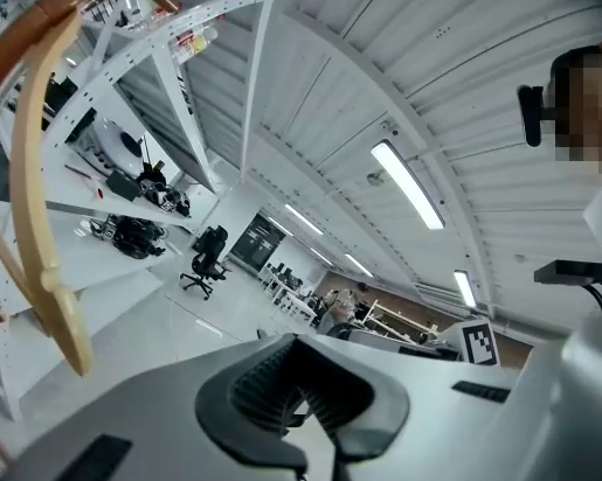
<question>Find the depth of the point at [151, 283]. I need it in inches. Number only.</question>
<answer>62</answer>
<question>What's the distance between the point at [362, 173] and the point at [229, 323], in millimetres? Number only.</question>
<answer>2986</answer>
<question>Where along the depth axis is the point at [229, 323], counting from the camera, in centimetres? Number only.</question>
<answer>239</answer>
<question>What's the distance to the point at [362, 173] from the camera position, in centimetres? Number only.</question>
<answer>240</answer>
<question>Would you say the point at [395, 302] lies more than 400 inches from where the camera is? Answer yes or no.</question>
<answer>No.</answer>
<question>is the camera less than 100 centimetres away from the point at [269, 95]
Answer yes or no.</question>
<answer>No.</answer>
